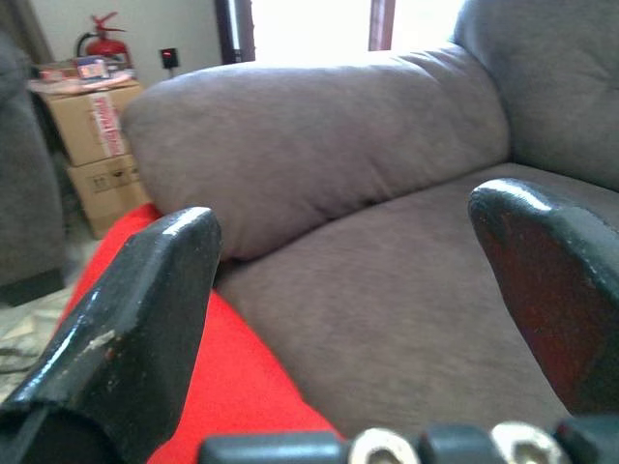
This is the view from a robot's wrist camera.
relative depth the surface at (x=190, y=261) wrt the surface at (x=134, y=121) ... -37.1 cm.
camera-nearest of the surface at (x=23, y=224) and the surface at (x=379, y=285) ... The surface at (x=379, y=285).
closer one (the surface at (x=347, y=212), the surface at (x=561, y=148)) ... The surface at (x=347, y=212).
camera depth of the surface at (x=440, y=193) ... 50.5 cm.
